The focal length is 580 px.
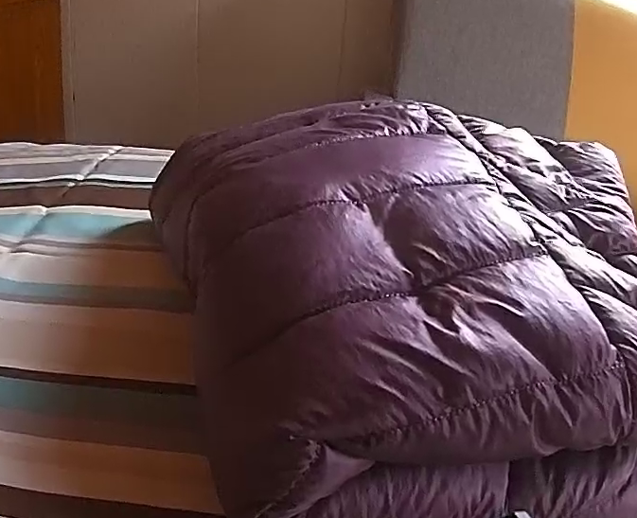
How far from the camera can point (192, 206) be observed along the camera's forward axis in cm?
34.9

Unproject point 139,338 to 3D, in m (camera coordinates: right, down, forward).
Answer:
(-0.108, 0.047, 0.341)

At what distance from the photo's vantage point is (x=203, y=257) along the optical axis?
30.9cm

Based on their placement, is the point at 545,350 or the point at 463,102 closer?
the point at 545,350

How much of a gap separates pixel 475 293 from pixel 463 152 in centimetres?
12.6

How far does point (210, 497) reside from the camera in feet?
0.803

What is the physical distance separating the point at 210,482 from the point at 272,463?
0.206 feet

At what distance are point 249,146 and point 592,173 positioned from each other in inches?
8.76

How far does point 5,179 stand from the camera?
0.562 m

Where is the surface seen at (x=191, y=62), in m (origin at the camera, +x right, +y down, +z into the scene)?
(-0.322, -0.536, 1.483)

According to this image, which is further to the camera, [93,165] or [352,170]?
[93,165]

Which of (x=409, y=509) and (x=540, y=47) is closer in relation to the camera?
(x=409, y=509)

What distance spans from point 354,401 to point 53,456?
15.3cm

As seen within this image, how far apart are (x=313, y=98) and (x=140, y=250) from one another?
114.5 centimetres

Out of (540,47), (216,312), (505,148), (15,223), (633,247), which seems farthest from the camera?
(540,47)

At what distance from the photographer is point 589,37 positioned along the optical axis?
1.101 m

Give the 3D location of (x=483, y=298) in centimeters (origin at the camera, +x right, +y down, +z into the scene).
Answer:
(6.9, 1.5, 23.9)

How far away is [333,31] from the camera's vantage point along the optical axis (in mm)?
1417

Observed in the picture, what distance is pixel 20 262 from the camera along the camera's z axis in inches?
16.16

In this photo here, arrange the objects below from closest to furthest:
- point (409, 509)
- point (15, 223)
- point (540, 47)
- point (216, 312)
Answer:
point (409, 509) < point (216, 312) < point (15, 223) < point (540, 47)

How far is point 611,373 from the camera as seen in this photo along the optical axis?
0.726 ft

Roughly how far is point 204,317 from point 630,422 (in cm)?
20.3

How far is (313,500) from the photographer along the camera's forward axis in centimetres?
20.4
